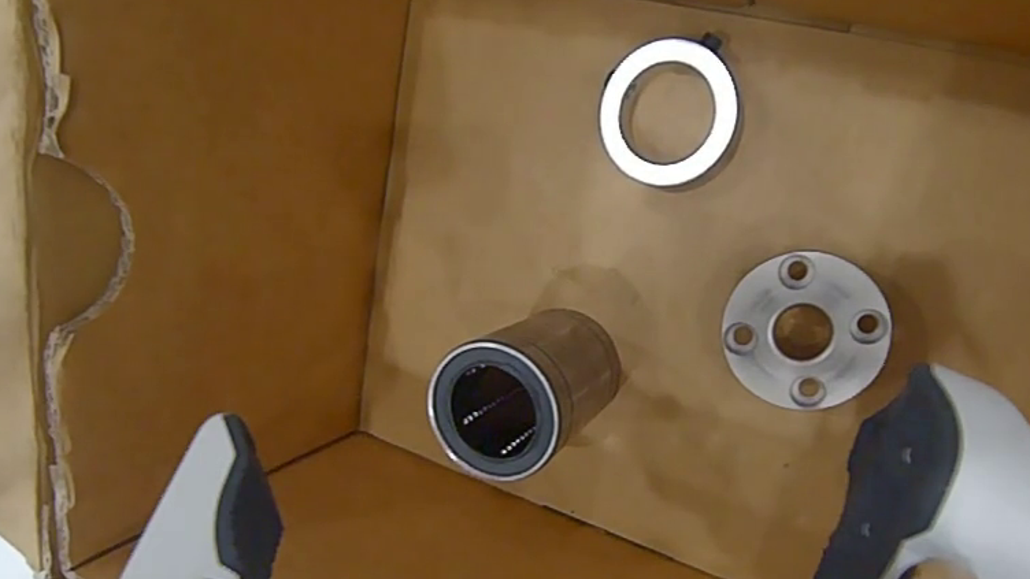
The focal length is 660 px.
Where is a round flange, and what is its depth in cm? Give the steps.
Position in the image: (804, 320)
Edges: (722, 329), (892, 329)
Size in the image = 892 - 722 = 170 px
Real size: about 5.8 cm
Distance from the camera = focal length * real size / size in the image = 660 * 5.8 / 170 = 22.5 cm
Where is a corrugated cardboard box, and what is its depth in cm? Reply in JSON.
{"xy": [233, 19], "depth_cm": 20.6}
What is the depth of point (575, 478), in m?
0.30
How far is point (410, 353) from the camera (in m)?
0.32
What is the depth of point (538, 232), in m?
0.28
